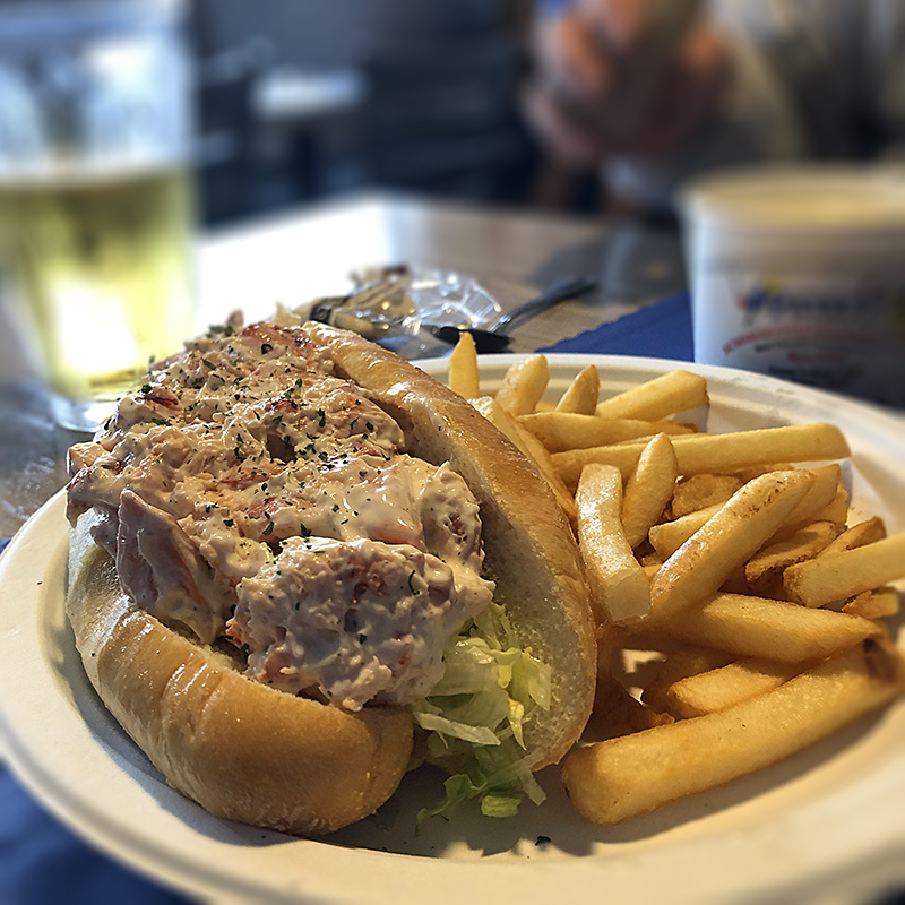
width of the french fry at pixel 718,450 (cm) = 0.9
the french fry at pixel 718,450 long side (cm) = 7.2
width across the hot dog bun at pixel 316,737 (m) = 0.102
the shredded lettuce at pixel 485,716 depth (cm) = 30.6
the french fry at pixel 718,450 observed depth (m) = 0.329
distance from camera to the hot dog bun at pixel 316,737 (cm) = 28.7
